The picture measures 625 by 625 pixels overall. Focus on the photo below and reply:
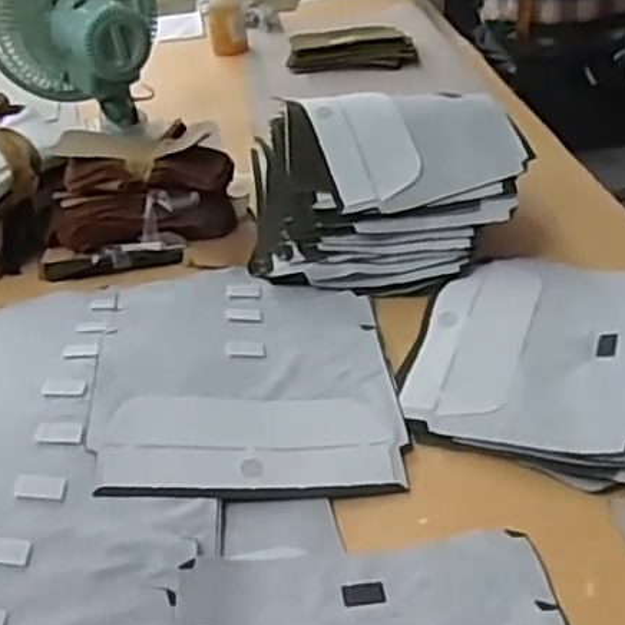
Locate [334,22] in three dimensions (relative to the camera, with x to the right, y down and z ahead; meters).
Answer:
(0.042, -0.548, 1.547)

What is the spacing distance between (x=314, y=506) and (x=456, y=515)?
10.6 cm

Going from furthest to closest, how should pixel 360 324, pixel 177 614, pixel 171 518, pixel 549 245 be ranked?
pixel 549 245
pixel 360 324
pixel 171 518
pixel 177 614

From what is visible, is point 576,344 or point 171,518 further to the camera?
point 576,344

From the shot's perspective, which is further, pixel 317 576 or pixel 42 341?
pixel 42 341

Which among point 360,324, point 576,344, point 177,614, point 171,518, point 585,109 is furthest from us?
point 585,109

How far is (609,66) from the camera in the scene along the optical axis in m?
1.307

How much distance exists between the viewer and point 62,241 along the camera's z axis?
2.902 feet

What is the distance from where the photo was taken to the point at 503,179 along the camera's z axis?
2.607 feet

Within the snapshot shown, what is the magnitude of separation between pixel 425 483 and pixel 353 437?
68 mm

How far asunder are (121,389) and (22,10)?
0.533 meters

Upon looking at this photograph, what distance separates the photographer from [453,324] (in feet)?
2.416

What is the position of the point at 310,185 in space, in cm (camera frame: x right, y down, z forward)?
(-0.2, -12.3, 79.5)

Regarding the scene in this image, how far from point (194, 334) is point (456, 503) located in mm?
283

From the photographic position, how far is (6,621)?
19.64 inches

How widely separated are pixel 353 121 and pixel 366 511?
399 millimetres

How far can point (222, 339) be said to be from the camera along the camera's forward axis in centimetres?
74.1

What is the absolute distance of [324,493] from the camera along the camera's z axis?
619 millimetres

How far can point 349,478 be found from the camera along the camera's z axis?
628 millimetres

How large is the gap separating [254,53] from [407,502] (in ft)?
3.272

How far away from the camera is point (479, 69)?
1277 millimetres

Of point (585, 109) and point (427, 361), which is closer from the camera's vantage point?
point (427, 361)

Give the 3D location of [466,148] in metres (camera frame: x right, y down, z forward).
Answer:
(0.152, -0.162, 0.806)
